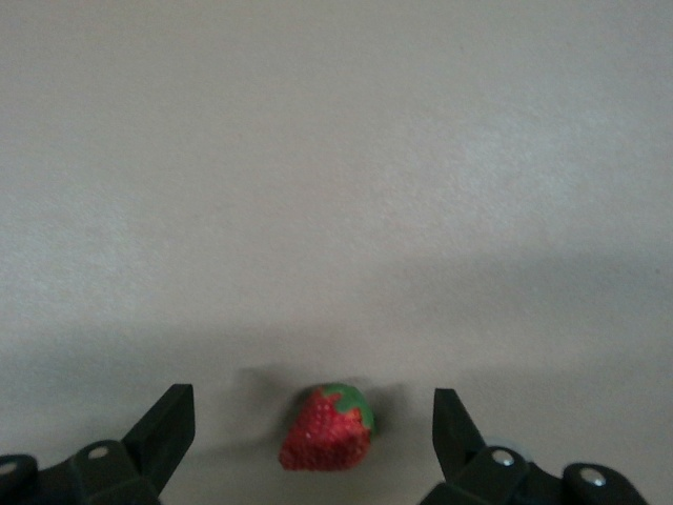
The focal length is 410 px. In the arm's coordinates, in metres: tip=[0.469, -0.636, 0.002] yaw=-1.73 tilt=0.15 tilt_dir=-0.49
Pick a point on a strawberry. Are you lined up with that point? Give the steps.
Strawberry: pixel (332, 428)
Going straight down, the gripper lands at: (314, 411)
Error right in the picture ≈ 0.008 m
Error up in the picture ≈ -0.003 m
Picture right, in the arm's axes = (cos(yaw), sin(yaw)) = (cos(-1.73), sin(-1.73)) = (-0.159, -0.987)
Picture up, in the arm's axes = (-sin(yaw), cos(yaw)) = (0.987, -0.159)
Move = error right · picture right + error up · picture up = 0.008 · (-0.159, -0.987) + (-0.003) · (0.987, -0.159) = (-0.004, -0.007) m
New position = tip + move = (0.469, -0.636) + (-0.004, -0.007) = (0.465, -0.643) m
Distance to move = √((-0.004)² + (-0.007)²) = 0.008 m
Lined up (within 0.02 m)? 0.008 < 0.02, so yes
